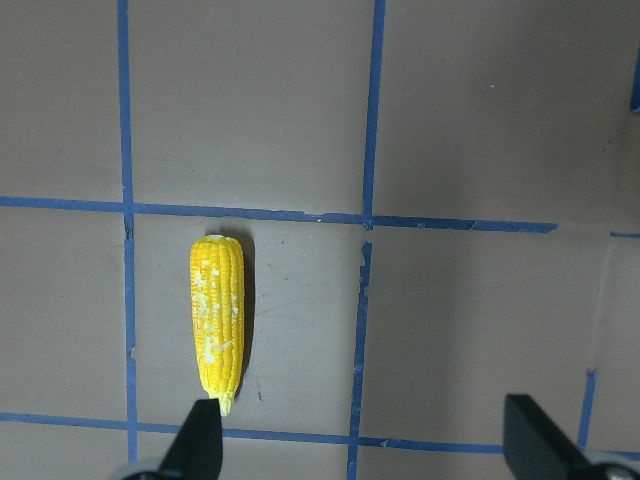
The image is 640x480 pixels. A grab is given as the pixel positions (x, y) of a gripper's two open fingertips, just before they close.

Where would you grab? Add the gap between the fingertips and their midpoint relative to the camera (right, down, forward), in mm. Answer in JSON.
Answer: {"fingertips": [[189, 328], [255, 328]], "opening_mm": 66, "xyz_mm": [-100, 86, 460]}

